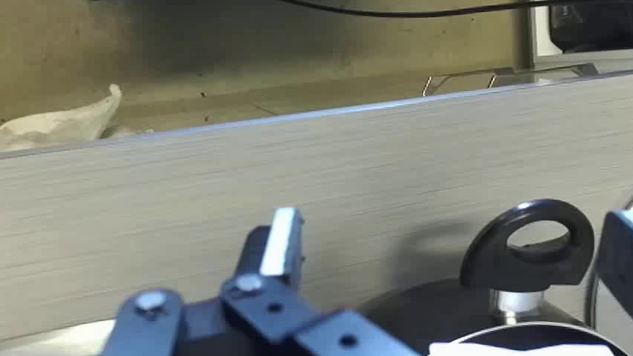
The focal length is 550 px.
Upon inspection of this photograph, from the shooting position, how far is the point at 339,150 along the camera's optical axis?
400 millimetres

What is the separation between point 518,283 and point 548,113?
0.554ft

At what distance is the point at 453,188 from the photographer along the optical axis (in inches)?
16.53

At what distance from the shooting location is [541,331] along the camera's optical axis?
1.044 ft

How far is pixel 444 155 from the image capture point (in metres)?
0.413

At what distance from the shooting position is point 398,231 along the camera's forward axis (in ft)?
1.373

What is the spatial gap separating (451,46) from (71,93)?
96.2 cm

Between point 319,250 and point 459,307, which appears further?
point 319,250

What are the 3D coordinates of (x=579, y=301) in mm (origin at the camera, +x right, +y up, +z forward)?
(218, -102, 442)

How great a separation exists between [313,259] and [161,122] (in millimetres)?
1024

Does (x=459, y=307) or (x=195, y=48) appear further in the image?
(x=195, y=48)

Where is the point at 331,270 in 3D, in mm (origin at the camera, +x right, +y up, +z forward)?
(11, -70, 413)

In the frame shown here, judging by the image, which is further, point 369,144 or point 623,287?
point 369,144

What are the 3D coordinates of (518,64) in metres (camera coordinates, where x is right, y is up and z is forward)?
(0.573, 0.322, 1.512)

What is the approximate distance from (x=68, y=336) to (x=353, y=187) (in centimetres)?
22.5

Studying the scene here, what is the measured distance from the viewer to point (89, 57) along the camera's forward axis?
50.62 inches

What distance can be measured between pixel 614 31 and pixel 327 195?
1114 millimetres

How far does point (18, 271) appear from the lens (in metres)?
0.375

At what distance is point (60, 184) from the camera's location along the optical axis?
1.210 feet

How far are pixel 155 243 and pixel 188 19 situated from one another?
1.038m

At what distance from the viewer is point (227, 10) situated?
133.0 cm

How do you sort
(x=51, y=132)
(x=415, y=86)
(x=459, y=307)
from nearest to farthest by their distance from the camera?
1. (x=459, y=307)
2. (x=51, y=132)
3. (x=415, y=86)

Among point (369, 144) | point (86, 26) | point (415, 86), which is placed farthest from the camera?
point (415, 86)
